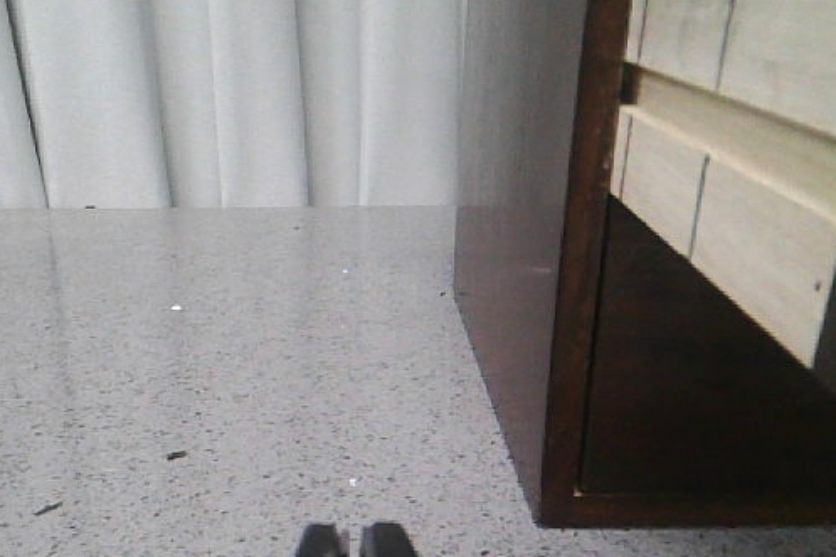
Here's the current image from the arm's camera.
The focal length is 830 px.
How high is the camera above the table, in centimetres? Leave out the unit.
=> 16.8
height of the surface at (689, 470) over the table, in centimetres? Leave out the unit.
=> 2.4
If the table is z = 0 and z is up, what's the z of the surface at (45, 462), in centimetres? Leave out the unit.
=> 0.0
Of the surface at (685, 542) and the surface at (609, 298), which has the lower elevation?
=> surface at (685, 542)
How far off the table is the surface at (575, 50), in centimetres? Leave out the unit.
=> 15.4
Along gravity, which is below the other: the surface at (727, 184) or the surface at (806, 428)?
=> surface at (806, 428)
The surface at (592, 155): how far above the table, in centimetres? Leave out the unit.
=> 12.6
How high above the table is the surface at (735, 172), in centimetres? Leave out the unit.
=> 13.6
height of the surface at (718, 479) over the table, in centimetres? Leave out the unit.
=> 2.1
